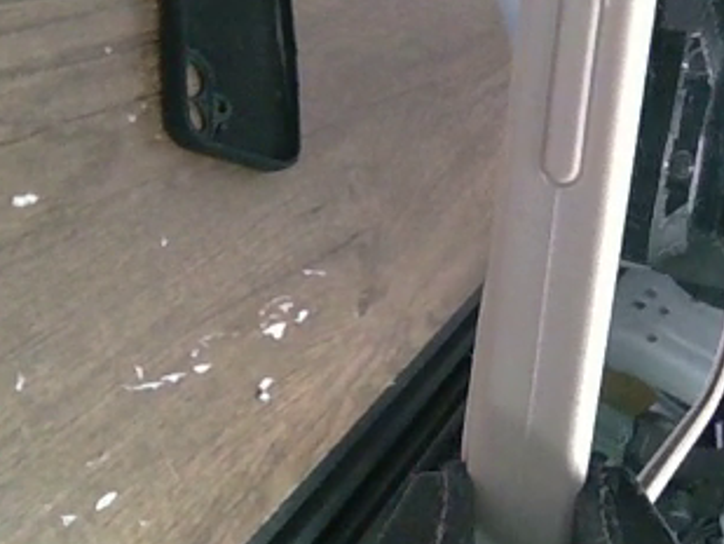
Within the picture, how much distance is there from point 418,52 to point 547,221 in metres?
0.515

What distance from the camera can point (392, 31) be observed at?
0.556m

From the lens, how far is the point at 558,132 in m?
0.080

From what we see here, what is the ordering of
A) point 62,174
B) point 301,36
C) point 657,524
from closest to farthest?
point 657,524
point 62,174
point 301,36

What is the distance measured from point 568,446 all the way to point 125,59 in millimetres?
325

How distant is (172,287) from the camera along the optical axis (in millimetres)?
376

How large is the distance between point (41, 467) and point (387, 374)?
0.207m

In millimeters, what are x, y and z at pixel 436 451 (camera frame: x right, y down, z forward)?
(42, 97, 511)

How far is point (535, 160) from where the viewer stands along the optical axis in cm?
8.1

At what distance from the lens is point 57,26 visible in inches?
13.74

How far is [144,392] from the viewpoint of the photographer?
0.357 metres

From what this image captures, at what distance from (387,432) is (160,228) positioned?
6.73 inches

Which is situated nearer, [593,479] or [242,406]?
[593,479]

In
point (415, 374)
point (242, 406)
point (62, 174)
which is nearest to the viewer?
point (62, 174)

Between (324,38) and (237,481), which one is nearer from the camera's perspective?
(237,481)

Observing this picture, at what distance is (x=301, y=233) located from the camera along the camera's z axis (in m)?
0.448

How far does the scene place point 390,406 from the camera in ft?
1.598

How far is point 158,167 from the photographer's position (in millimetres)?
380

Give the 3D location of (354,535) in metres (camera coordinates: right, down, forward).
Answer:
(-0.002, 0.122, 0.446)

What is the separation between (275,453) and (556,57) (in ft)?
1.138

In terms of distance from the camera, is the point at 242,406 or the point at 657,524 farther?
the point at 242,406

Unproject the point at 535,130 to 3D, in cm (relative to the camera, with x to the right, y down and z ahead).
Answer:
(1.6, -1.3, 8.2)
